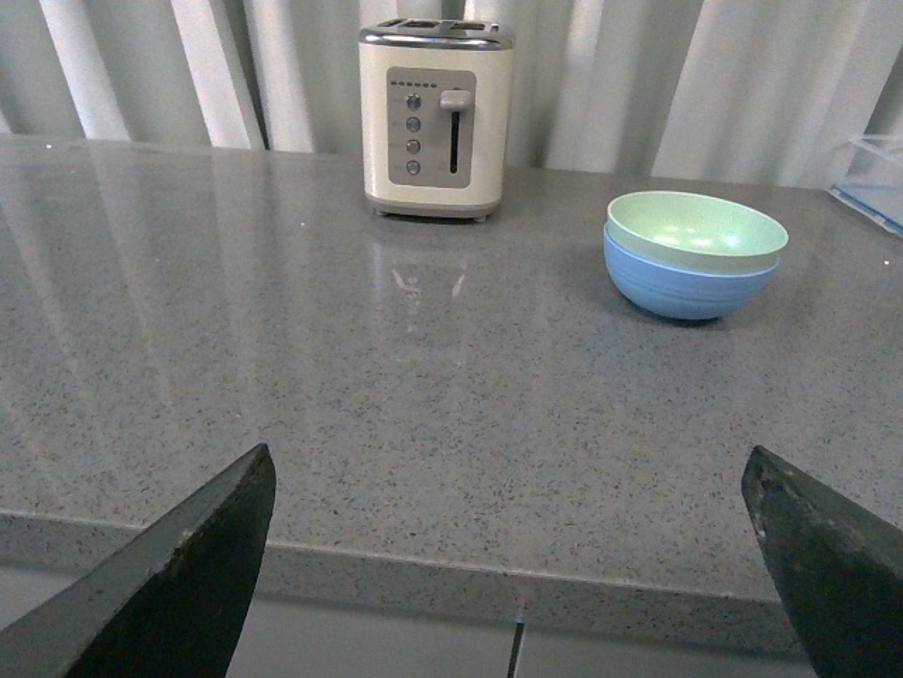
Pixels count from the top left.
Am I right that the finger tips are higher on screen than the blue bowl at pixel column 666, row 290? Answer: No.
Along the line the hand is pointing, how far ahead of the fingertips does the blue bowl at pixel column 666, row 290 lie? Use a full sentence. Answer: In the pointing direction, the distance still to close between the jaws and the blue bowl at pixel column 666, row 290 is 0.302 m.
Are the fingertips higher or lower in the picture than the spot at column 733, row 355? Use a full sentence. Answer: In the picture, the fingertips appear lower than the spot at column 733, row 355.
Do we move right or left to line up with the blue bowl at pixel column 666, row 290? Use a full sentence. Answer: The blue bowl at pixel column 666, row 290 is positioned to the gripper's right.
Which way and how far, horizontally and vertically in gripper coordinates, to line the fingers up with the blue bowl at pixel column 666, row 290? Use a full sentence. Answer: Aligning the claw with the blue bowl at pixel column 666, row 290 in the gripper's own frame takes 0.150 m to the right and 0.101 m down.
